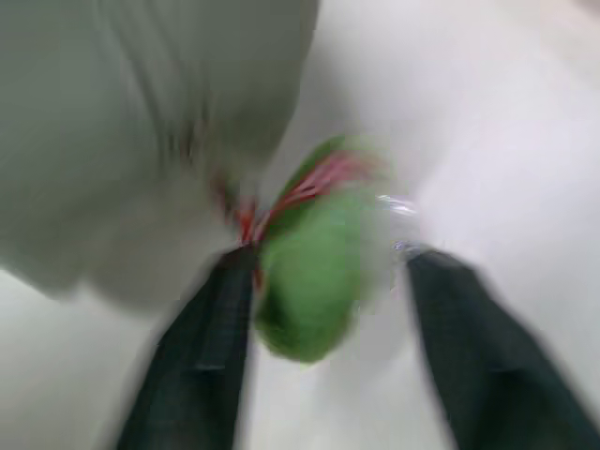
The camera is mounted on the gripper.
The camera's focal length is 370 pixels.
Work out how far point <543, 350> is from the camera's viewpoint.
About 6.5 cm from the camera.

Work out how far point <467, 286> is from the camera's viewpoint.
About 7.5 cm from the camera.

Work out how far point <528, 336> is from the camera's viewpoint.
About 6.6 cm from the camera.

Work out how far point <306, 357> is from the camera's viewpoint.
About 10.0 cm from the camera.

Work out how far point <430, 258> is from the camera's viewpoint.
About 8.9 cm from the camera.

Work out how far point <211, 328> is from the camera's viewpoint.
About 6.6 cm from the camera.

